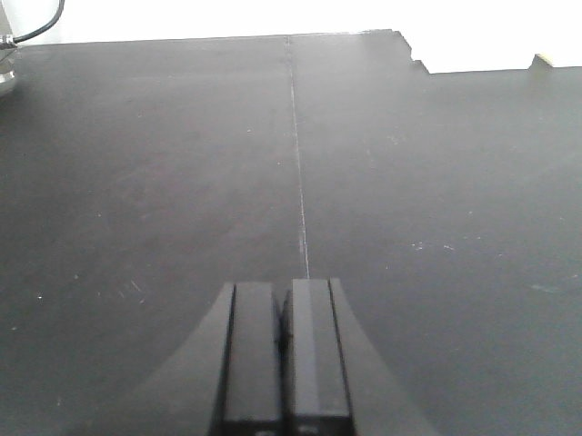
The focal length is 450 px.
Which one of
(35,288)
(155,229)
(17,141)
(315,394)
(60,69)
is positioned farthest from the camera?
(60,69)

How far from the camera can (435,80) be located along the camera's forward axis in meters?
0.566

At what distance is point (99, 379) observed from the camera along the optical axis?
0.817 feet

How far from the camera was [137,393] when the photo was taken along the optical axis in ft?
0.236

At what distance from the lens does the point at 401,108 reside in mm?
506

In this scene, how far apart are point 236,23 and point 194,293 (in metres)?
0.573

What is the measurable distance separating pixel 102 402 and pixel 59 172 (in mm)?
260

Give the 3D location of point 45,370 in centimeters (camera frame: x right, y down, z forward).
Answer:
(-13.3, 9.8, 25.5)

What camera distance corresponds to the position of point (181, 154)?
17.54 inches

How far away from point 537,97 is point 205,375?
552 millimetres

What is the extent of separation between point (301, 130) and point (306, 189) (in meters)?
0.109

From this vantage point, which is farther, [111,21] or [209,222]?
[111,21]

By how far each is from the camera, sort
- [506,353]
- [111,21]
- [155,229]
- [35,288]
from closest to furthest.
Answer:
[506,353], [35,288], [155,229], [111,21]

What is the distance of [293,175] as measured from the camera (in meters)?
0.406

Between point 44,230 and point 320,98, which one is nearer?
point 44,230

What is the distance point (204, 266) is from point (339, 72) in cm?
38.7

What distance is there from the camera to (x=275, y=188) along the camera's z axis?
391 mm

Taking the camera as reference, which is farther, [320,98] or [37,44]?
[37,44]

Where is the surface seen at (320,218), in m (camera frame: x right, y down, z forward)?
(0.032, 0.016, 0.355)

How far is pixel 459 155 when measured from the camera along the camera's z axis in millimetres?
421

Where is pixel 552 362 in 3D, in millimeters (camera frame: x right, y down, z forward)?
(149, 91, 246)

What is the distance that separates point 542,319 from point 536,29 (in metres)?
0.409

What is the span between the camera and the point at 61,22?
0.736m
